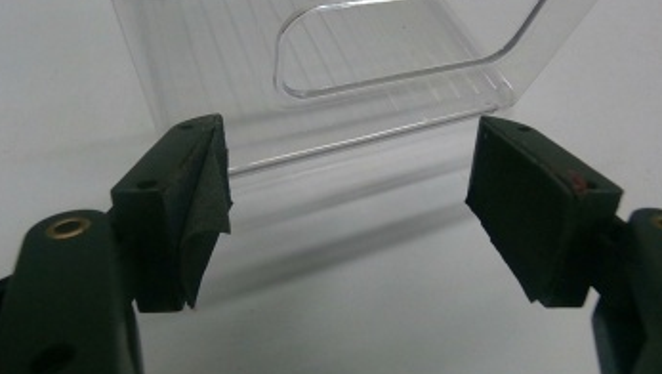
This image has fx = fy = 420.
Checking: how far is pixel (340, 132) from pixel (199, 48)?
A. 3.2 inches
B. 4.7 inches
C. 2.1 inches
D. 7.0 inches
A
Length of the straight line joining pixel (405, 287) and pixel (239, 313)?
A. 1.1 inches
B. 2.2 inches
B
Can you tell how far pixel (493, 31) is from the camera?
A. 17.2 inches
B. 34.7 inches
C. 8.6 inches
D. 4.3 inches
C
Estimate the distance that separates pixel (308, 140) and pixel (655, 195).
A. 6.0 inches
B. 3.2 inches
A
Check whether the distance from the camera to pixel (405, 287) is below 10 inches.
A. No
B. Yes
B
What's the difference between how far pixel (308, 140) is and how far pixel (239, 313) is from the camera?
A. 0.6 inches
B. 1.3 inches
B
